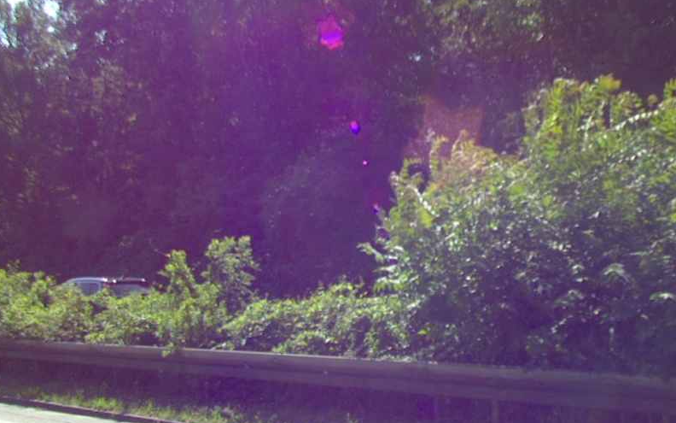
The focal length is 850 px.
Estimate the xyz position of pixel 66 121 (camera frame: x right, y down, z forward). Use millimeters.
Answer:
(-15393, -4846, 50174)

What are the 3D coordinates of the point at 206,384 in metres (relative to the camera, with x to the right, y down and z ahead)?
(-1.63, 2.11, 10.62)

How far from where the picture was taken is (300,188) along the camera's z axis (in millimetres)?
32475

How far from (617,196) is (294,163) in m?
29.4

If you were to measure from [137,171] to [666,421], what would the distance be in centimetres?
4385

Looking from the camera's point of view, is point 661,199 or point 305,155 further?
point 305,155

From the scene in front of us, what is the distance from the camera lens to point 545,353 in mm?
7595

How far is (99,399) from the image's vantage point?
11.5 m

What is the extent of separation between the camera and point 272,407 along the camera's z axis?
9827 mm

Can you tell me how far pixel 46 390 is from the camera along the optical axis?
1264 cm

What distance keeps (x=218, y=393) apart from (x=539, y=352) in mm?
4996

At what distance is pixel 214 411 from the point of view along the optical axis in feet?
32.4

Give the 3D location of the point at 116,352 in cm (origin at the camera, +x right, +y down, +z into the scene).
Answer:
(-301, 187, 1171)

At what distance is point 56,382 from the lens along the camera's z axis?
523 inches

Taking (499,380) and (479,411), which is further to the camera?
(479,411)

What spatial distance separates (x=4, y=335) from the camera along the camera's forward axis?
45.7ft

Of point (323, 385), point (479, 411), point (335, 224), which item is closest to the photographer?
point (479, 411)

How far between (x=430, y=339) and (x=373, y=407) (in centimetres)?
115

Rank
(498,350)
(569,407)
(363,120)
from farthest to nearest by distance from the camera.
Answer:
(363,120) > (498,350) > (569,407)

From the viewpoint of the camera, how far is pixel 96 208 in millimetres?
51171

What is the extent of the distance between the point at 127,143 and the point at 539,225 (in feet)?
139

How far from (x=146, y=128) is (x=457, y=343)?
126 feet

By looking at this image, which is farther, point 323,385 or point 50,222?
point 50,222
